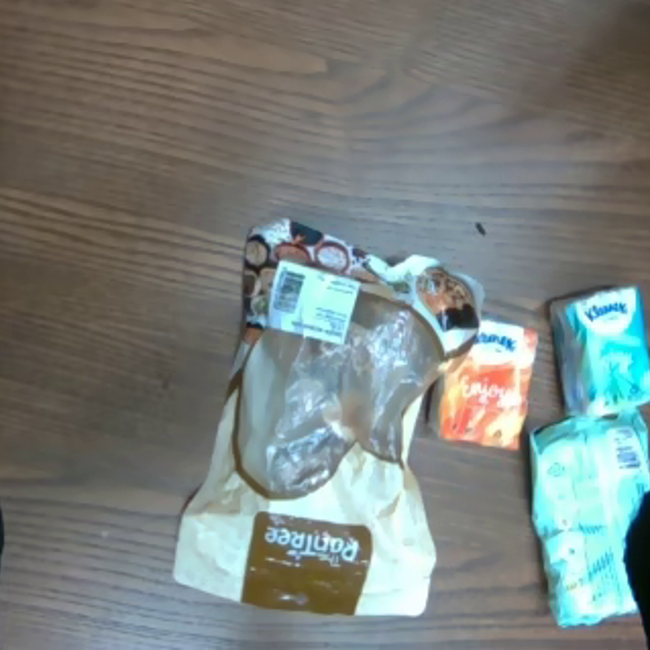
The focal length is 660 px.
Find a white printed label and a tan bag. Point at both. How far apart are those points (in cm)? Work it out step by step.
White printed label: at (312, 300), depth ~ 37.7 cm
Tan bag: at (302, 528), depth ~ 37.5 cm
Offset in the image plane ~ 12.9 cm
Depth offset = 37.7 - 37.5 = 0.2 cm
Total distance = sqrt(offset in the image plane**2 + depth offset**2) = sqrt(12.9**2 + 0.2**2) = 12.9 cm
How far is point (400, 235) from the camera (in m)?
0.418
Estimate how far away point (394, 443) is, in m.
0.379
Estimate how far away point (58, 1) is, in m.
0.400
